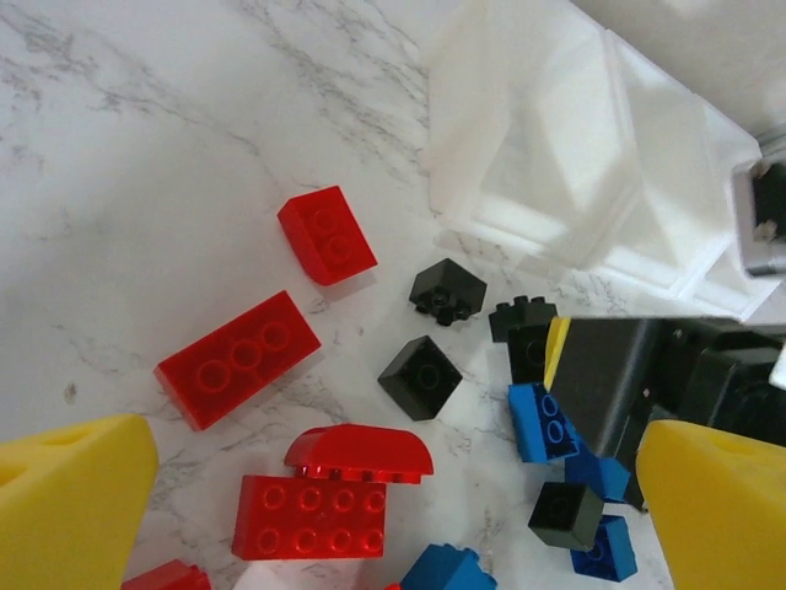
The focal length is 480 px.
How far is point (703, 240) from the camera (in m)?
0.38
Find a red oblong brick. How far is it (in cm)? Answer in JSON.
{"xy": [241, 359], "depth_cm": 20.8}
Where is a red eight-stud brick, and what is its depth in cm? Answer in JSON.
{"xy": [313, 515], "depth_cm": 20.2}
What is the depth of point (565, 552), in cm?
29.7
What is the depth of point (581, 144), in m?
0.35
